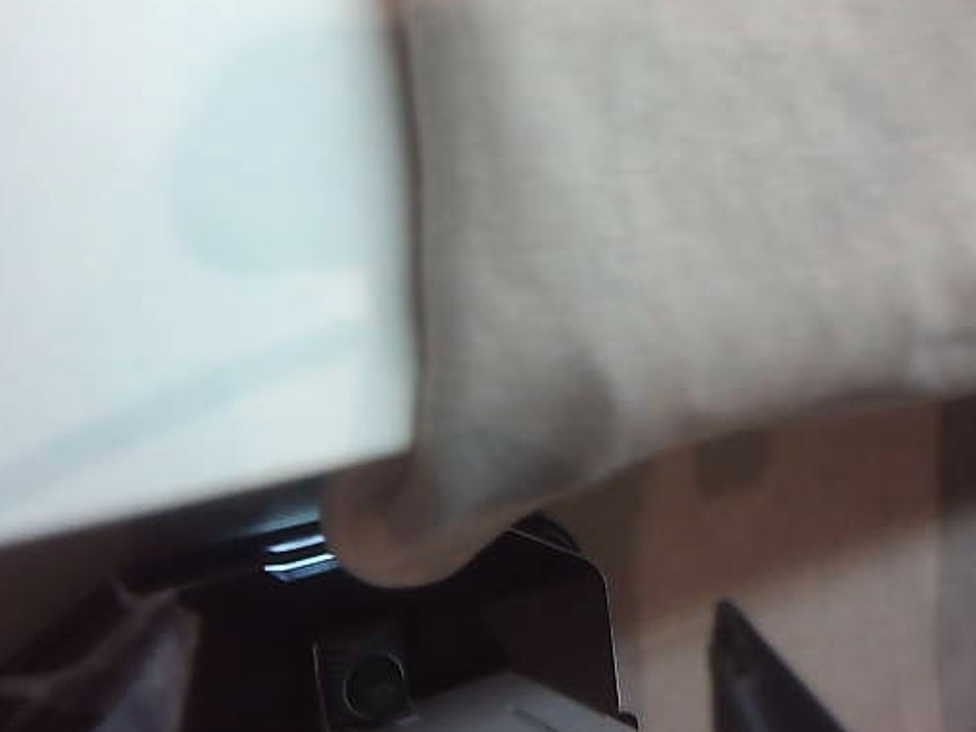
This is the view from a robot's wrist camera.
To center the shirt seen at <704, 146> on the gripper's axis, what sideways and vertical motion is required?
33mm to the right, 38mm up.
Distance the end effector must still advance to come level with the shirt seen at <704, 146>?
48mm.
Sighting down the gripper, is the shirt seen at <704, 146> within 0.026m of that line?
No.
